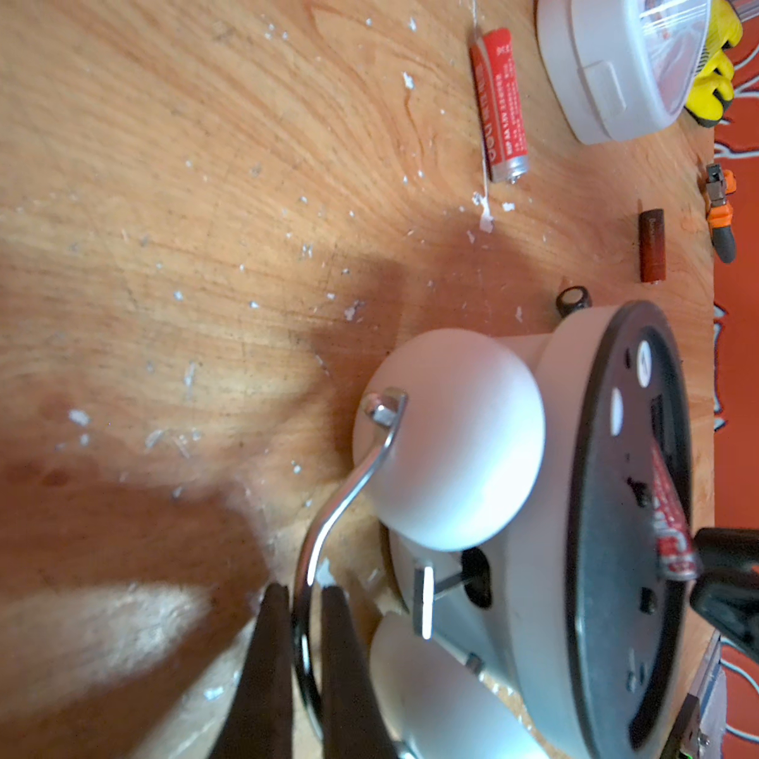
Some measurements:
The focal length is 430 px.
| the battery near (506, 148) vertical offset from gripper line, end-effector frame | up: 84 mm |
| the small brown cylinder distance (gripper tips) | 349 mm |
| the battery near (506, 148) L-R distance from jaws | right: 72 mm |
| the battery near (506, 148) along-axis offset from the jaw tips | 117 mm |
